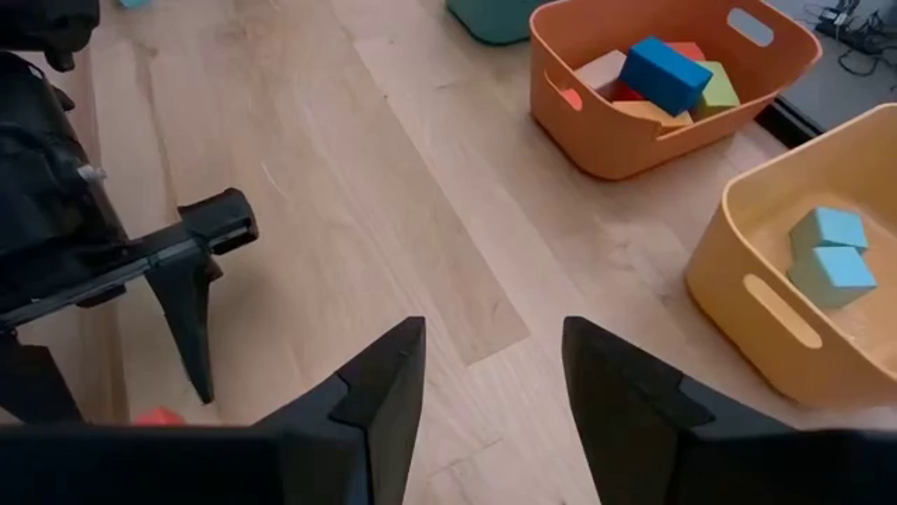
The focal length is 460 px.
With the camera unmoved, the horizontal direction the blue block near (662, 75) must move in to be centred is left.
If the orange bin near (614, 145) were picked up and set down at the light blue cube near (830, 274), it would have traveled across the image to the right.
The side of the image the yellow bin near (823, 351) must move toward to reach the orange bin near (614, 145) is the left.
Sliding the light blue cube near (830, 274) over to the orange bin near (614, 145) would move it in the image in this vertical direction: up.
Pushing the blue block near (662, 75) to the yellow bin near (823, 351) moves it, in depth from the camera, closer
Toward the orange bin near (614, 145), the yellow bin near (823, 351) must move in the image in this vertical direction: up.
